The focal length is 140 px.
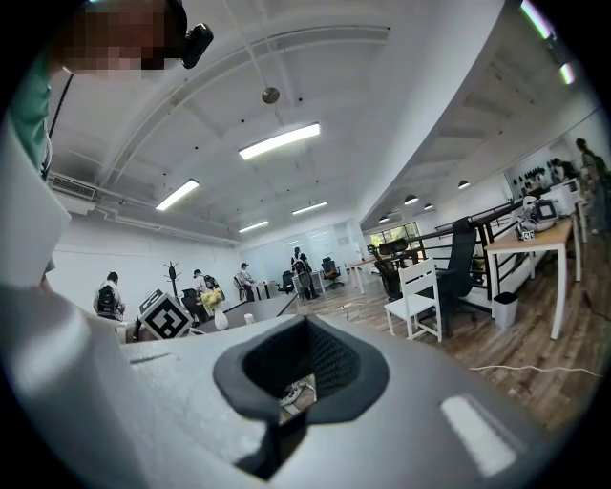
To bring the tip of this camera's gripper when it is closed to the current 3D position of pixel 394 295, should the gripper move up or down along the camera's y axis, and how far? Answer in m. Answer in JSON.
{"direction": "down", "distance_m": 0.639}

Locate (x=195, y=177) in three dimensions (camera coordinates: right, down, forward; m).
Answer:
(-2.743, -1.645, 2.841)

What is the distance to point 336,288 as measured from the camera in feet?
15.828

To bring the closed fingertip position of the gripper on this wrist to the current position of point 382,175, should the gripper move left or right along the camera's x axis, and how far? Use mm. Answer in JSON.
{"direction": "right", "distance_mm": 1696}

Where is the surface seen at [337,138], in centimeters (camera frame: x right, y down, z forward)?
(76.0, -257.6, 303.7)

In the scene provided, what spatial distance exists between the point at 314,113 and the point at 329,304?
4206 mm

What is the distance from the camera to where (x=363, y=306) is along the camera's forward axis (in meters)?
2.606

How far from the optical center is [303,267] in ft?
14.192

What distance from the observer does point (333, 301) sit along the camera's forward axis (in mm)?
3535

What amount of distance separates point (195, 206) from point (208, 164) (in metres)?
2.037

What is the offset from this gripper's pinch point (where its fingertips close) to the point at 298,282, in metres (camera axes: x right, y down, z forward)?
(-0.291, 1.351, 5.033)

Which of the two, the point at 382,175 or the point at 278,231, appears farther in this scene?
the point at 278,231

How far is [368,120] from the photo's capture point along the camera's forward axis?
2.289 m

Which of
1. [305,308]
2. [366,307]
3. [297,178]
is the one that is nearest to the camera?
[366,307]

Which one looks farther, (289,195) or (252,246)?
(252,246)

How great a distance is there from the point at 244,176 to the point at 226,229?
2776 millimetres

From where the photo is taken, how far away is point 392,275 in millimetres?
1680

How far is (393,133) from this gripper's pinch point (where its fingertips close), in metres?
2.968

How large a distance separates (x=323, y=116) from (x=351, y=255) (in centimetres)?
472.7

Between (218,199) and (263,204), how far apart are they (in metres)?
1.772

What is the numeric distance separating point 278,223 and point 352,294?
413.7 cm

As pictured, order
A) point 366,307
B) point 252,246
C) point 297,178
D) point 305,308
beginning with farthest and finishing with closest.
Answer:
point 252,246, point 297,178, point 305,308, point 366,307

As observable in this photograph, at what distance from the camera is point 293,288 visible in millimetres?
5196

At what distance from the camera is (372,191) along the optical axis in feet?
11.913

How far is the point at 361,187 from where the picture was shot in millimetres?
4419

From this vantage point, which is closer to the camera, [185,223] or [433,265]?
[433,265]

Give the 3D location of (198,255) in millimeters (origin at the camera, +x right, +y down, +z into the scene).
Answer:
(-3882, 419, 4438)
